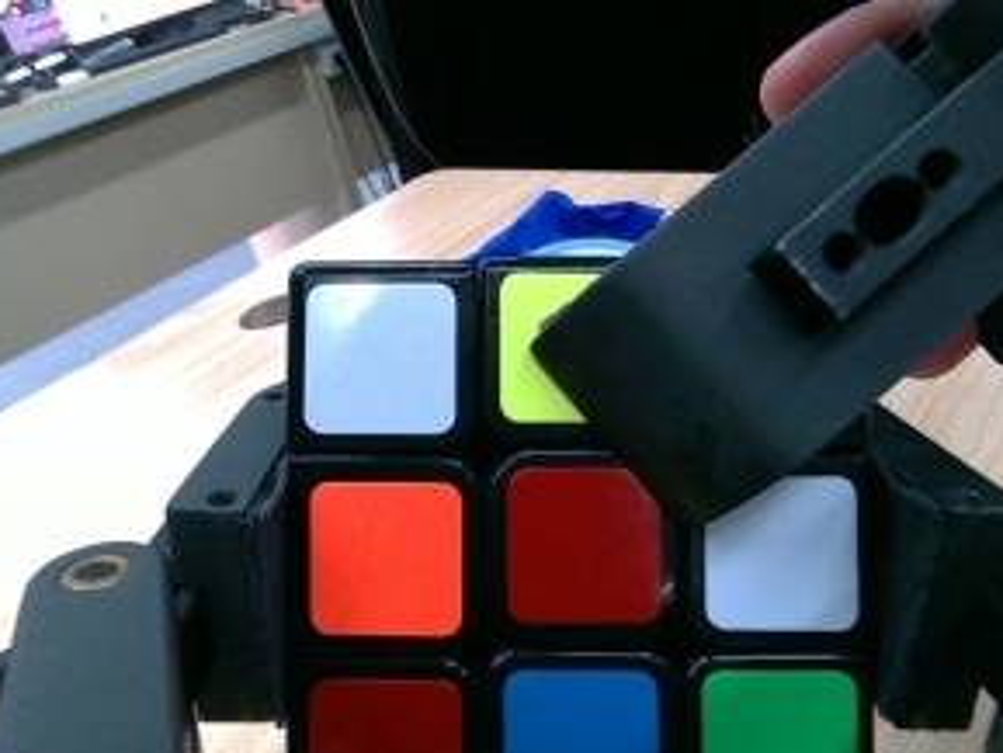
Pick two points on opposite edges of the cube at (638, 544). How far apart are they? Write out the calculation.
Actual size ≈ 6.2 cm
Opposite edges: (289, 547), (868, 543)
Size in the image = √((868 - 289)² + (547 - 543)²) = 579 px
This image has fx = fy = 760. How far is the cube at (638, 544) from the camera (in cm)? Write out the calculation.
Distance = focal length × actual size / size in the image = 760 × 6.2 / 579 = 8.1 cm
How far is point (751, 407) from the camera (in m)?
0.08
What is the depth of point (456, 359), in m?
0.08
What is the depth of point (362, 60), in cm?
149.7
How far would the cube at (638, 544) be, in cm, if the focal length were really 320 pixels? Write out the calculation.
Distance = focal length × actual size / size in the image = 320 × 6.2 / 579 = 3.4 cm
